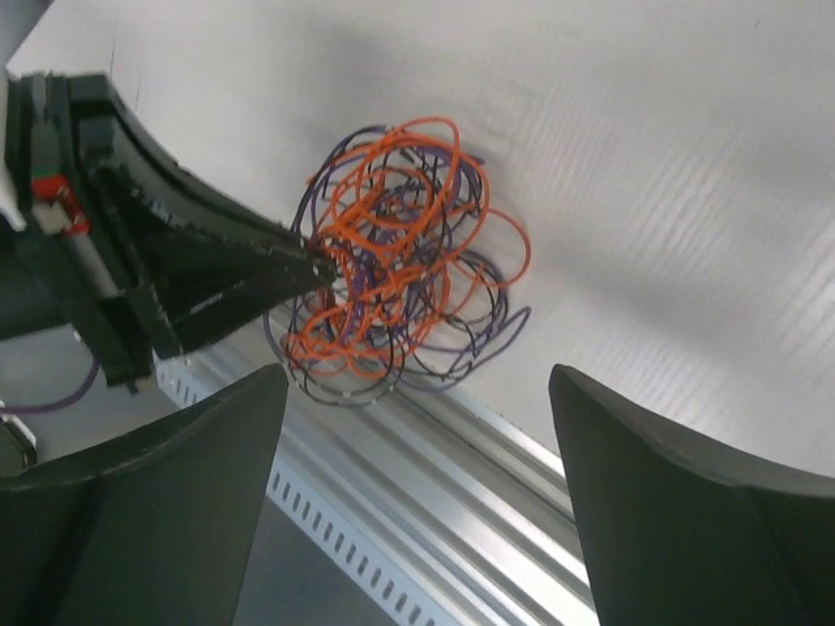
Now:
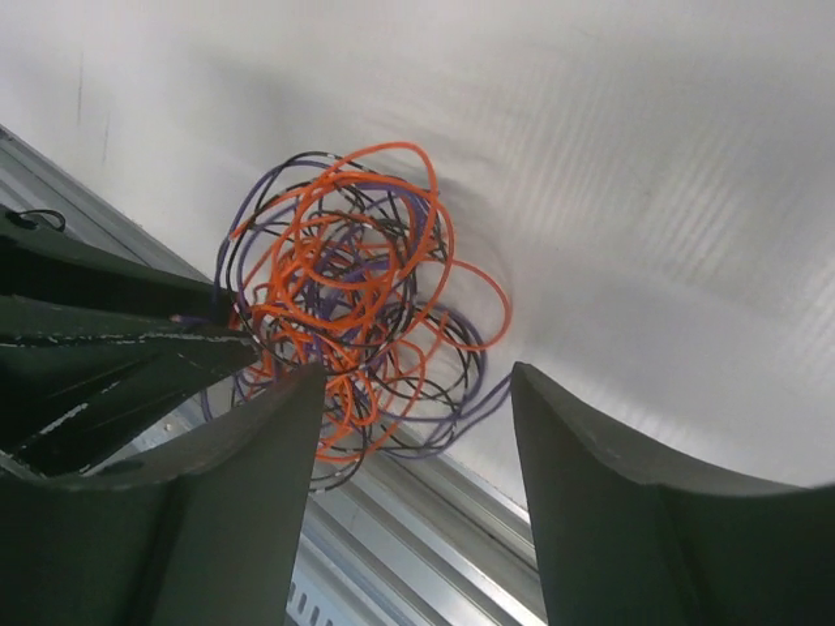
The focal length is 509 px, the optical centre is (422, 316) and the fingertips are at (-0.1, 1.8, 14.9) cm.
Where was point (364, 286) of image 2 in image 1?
[410, 227]
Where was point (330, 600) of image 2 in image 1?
[333, 506]
